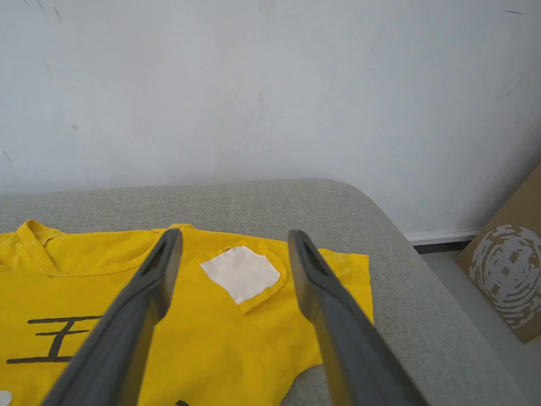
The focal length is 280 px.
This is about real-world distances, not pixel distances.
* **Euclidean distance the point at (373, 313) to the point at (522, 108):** 0.547 metres
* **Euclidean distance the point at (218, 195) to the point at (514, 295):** 0.720 metres
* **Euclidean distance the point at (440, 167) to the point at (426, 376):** 0.494 metres
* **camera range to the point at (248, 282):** 0.253 metres
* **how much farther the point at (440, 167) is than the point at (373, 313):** 0.350 metres
